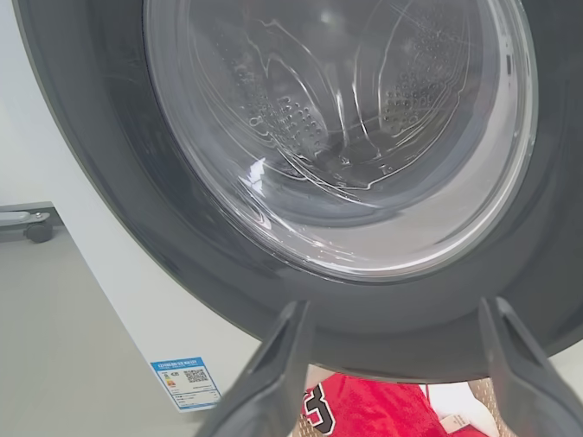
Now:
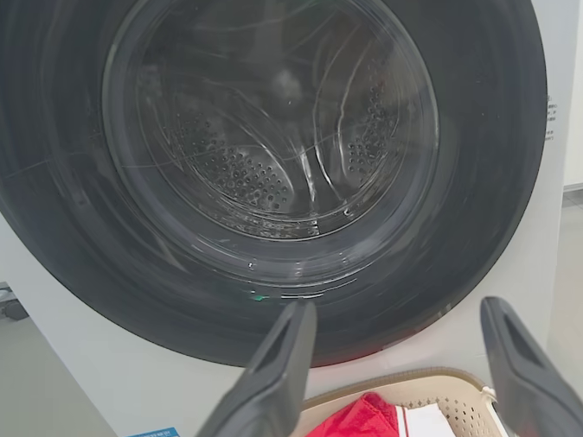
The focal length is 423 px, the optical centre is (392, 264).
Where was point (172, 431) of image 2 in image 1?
[198, 361]
